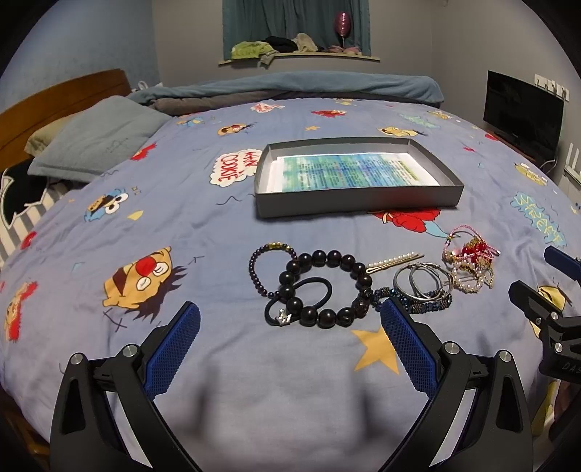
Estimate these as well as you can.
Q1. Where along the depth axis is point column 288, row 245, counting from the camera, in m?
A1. The depth is 0.243 m.

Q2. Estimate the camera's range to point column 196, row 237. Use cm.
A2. 26.4 cm or so.

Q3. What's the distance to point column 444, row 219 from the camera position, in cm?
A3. It's about 24.5 cm away.

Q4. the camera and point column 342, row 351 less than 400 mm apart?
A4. Yes

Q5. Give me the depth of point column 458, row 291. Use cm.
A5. I'd say 16.7 cm.

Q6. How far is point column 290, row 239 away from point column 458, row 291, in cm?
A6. Roughly 18.9 cm.

